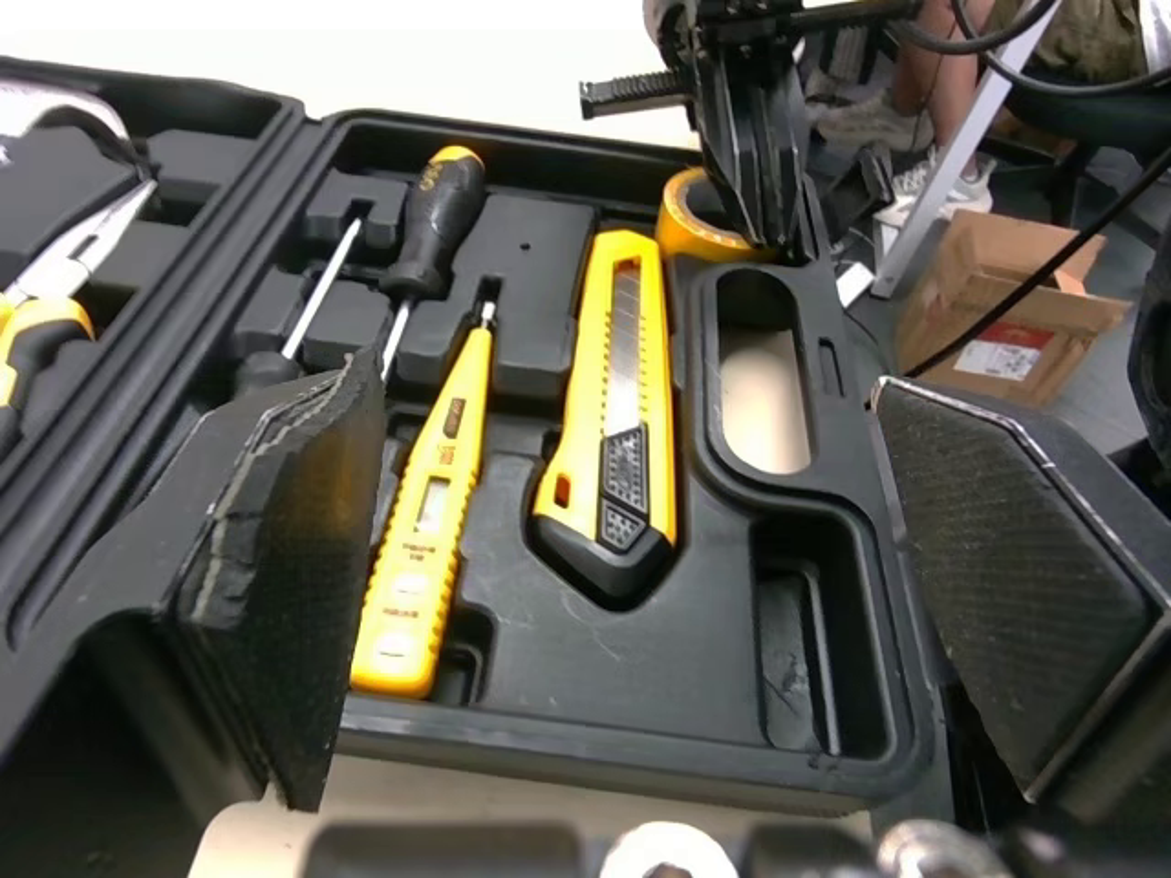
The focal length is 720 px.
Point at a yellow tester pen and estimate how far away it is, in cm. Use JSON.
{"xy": [412, 584], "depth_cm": 16.7}
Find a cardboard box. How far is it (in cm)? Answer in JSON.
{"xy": [1027, 355], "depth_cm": 123.0}
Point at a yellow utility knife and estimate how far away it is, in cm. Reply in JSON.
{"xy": [604, 511], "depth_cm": 17.8}
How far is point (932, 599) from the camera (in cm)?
8.7
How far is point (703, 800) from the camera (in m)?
0.150
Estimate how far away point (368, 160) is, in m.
0.283
